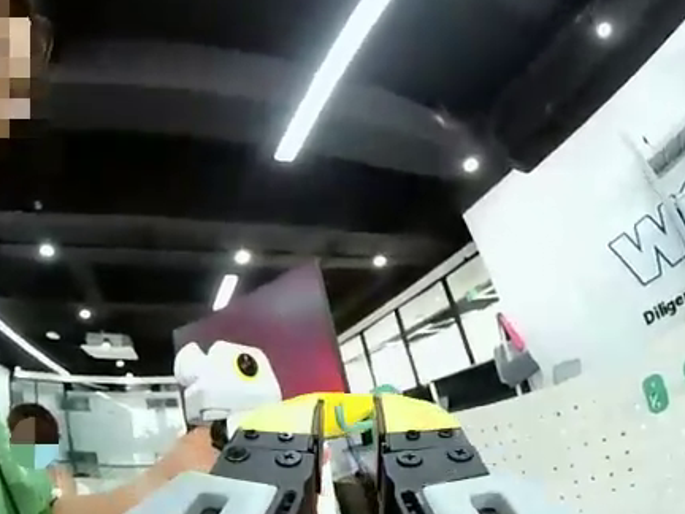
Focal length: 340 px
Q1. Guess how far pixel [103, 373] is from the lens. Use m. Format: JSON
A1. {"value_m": 5.55}

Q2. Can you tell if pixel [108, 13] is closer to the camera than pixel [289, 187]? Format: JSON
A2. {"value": true}

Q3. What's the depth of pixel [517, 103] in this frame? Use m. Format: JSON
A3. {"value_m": 2.27}

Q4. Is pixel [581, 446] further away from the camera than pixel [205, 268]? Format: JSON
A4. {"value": false}

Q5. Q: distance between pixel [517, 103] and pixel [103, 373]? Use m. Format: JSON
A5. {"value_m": 8.24}

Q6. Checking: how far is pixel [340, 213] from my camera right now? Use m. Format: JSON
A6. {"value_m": 3.19}

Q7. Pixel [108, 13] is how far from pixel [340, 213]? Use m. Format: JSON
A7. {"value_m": 2.60}

